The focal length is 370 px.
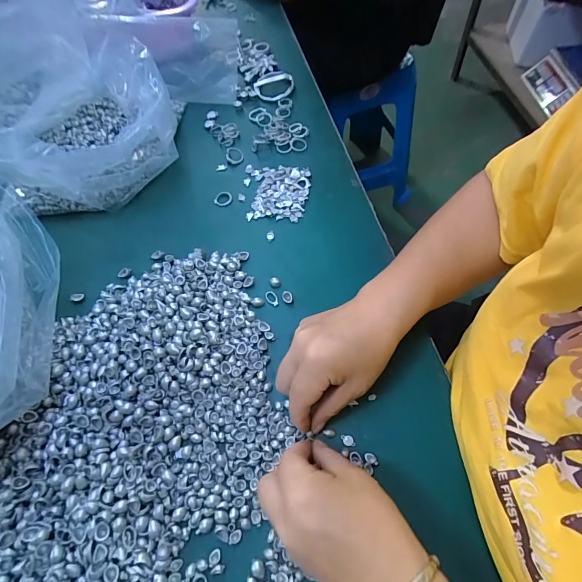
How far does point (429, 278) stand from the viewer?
30.5 cm

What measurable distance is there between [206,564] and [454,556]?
0.582 ft

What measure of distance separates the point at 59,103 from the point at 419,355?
522mm

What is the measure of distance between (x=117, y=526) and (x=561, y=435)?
302 millimetres

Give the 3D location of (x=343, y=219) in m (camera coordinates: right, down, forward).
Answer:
(0.062, -0.084, 0.429)

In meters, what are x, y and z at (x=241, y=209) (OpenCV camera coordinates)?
(-0.061, -0.100, 0.451)

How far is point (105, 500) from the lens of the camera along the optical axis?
28.7 centimetres

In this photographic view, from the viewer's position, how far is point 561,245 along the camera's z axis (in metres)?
0.202

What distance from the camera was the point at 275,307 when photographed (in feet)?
1.245

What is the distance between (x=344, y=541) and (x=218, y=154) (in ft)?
1.498

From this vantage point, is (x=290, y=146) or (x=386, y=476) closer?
(x=386, y=476)

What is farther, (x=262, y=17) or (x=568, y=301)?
(x=262, y=17)

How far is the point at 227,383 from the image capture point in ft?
1.094

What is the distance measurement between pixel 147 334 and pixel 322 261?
193 mm

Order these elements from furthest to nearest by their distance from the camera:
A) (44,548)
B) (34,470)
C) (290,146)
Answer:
(290,146) > (34,470) > (44,548)

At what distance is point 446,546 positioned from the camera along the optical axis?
255 mm

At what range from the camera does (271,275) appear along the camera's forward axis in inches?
15.52

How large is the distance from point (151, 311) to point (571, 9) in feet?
4.549

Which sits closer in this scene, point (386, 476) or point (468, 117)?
point (386, 476)

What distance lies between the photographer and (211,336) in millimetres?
351

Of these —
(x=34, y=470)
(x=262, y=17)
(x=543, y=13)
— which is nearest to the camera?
(x=34, y=470)

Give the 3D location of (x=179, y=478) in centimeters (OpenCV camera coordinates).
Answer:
(-9.2, 15.4, 30.2)

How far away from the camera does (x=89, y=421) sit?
31.9cm
